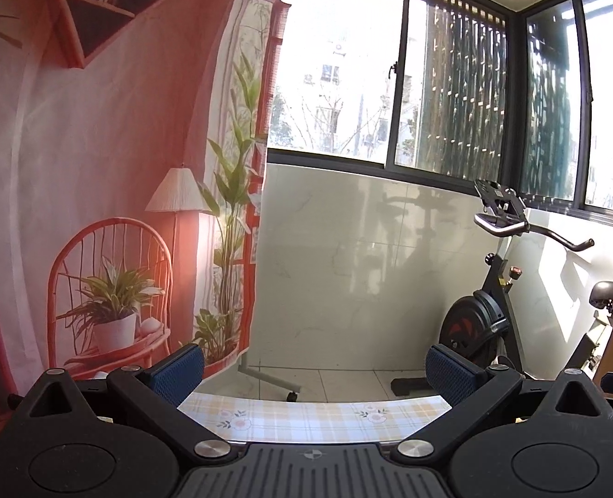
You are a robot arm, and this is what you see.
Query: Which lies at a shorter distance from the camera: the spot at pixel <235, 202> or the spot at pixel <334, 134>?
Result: the spot at pixel <235, 202>
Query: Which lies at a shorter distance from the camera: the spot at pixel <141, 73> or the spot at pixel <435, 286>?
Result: the spot at pixel <141, 73>
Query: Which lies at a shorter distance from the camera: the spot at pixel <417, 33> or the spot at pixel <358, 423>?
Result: the spot at pixel <358, 423>
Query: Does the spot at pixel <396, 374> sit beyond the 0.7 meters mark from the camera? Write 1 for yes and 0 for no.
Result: 1
